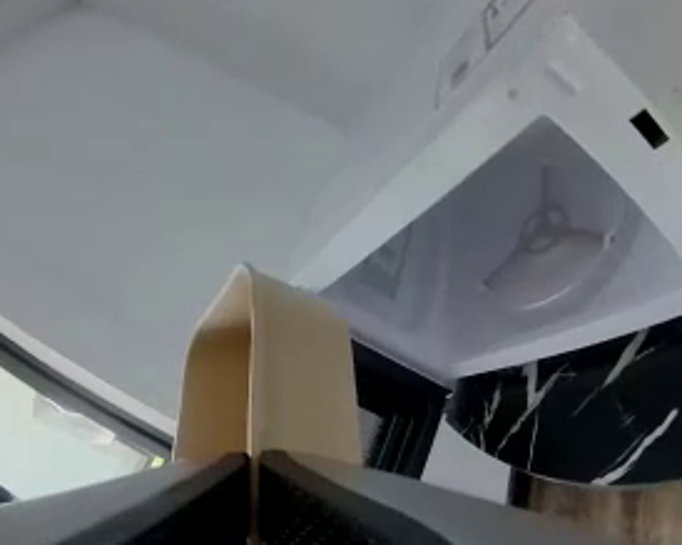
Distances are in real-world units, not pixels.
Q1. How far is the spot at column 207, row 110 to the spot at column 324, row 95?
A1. 37.6 centimetres.

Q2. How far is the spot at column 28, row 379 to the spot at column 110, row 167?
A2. 52.6 centimetres.

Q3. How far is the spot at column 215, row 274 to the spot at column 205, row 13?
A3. 82.2 centimetres.

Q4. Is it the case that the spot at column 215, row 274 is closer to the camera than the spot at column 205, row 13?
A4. Yes.

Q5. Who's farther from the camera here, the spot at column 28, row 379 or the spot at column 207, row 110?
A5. The spot at column 207, row 110.

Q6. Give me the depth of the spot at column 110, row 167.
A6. 74.6 centimetres.

